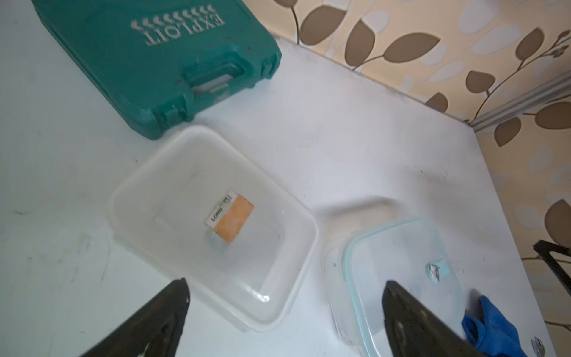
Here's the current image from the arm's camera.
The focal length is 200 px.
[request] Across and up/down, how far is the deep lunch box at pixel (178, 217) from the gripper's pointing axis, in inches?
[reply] 5.0 to the left, 2.3 down
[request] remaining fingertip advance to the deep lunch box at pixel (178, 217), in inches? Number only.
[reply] 5.1
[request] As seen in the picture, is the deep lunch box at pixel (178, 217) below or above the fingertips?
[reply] above
